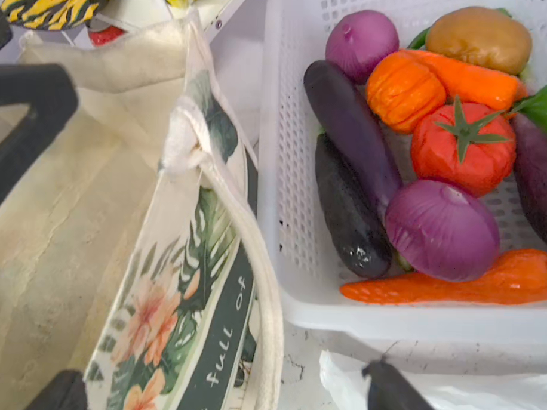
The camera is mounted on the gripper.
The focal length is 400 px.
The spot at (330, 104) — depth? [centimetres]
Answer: Around 38.5 centimetres
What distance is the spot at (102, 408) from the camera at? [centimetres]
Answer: Around 13.7 centimetres
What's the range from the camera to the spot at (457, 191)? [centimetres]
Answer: Around 30.6 centimetres
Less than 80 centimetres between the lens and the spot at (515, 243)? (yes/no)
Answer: Yes
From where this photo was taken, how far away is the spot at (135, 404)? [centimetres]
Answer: Around 15.5 centimetres
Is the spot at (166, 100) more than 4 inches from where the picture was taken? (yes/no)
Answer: Yes
